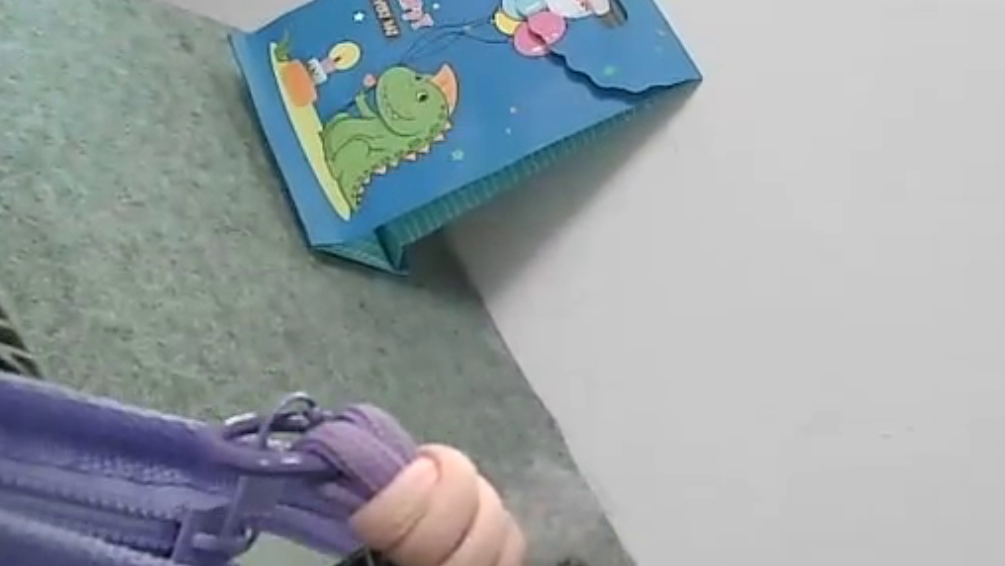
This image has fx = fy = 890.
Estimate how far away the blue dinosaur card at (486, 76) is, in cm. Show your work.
True size ≈ 26.5 cm
Opposite edges: (281, 170), (652, 1)
Size in the image = √((652 - 281)² + (170 - 1)²) = 408 px
Depth = focal length × true size / size in the image = 890 × 26.5 / 408 = 57.8 cm
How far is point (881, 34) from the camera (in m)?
0.50
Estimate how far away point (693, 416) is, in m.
0.56
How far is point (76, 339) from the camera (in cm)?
39.8
